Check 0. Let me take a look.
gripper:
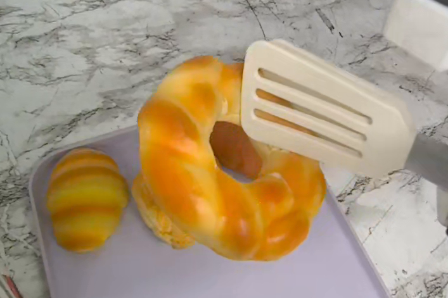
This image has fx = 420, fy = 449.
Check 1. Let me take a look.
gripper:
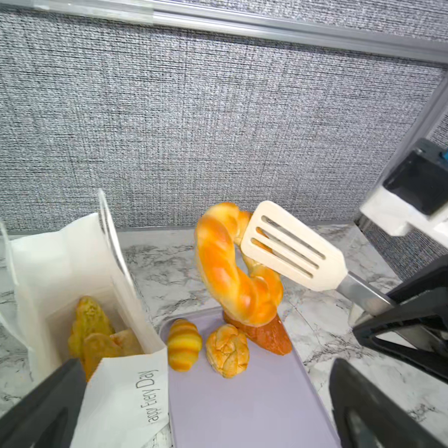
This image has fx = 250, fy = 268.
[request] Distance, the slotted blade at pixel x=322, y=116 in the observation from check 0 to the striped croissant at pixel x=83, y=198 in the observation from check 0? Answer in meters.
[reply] 0.235m.
